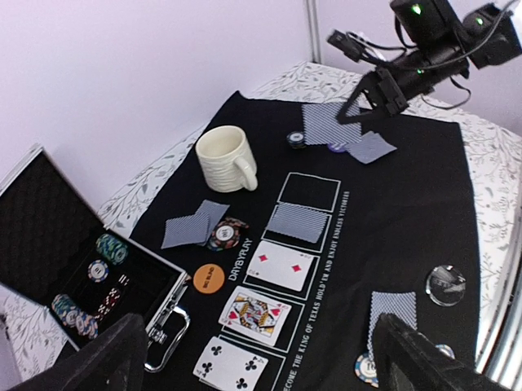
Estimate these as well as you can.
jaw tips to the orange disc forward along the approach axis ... 0.242 metres
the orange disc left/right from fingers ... left: 0.075 metres
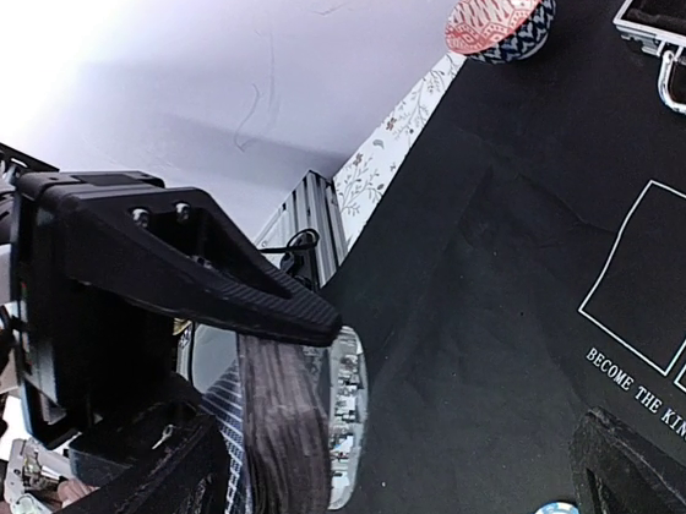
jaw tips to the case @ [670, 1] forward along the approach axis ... 0.213 metres
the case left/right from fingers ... right: 0.202 metres
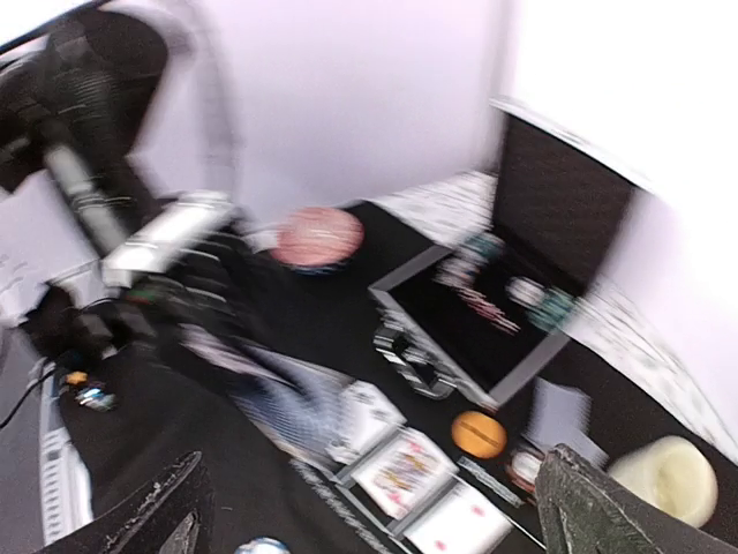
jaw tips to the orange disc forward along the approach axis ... 0.225 metres
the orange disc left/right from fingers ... right: 0.118 metres
